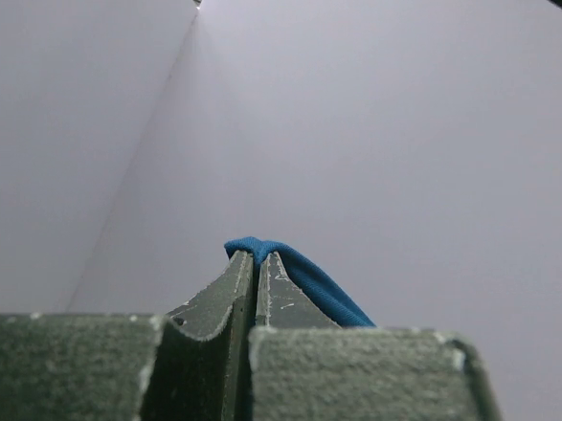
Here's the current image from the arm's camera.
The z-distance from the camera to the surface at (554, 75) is 69.5 centimeters.
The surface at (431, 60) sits 72.4 centimeters from the camera.
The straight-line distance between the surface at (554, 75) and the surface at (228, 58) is 62.8 centimeters.
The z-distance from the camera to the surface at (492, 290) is 78.0 centimeters.
